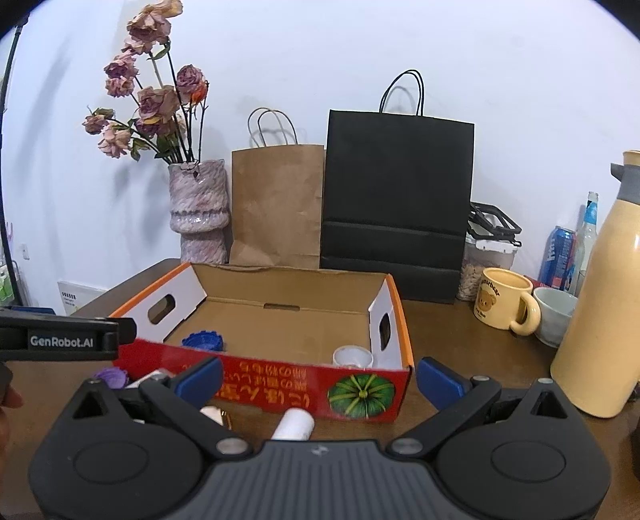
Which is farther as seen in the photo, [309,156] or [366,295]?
[309,156]

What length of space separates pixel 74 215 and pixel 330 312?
1013 millimetres

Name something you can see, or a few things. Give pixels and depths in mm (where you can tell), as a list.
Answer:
- tall cream flask (602, 316)
- grey cup (557, 316): 346 mm
- box (280, 384): 254 mm
- yellow mug (505, 300): 412 mm
- purple cap (111, 376): 265 mm
- can (561, 256): 488 mm

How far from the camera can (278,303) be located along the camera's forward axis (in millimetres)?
483

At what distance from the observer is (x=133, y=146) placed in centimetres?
47.5

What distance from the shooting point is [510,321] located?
42.0 cm

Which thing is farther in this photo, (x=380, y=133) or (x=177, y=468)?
(x=380, y=133)

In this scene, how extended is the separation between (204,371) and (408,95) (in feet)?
2.016

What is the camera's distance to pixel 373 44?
17.87 inches

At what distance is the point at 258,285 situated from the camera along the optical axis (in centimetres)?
47.4

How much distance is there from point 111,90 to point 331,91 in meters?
0.486

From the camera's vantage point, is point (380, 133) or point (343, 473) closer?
point (343, 473)

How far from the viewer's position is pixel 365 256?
0.523 meters

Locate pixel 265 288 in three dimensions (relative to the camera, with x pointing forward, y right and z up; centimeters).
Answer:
(47.5, -9.0, 0.2)

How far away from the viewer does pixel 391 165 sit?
46.0cm

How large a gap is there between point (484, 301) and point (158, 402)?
1.612 ft

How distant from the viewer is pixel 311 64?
1.630 ft

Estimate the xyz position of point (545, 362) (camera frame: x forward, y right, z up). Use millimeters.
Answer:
(340, 334, -108)
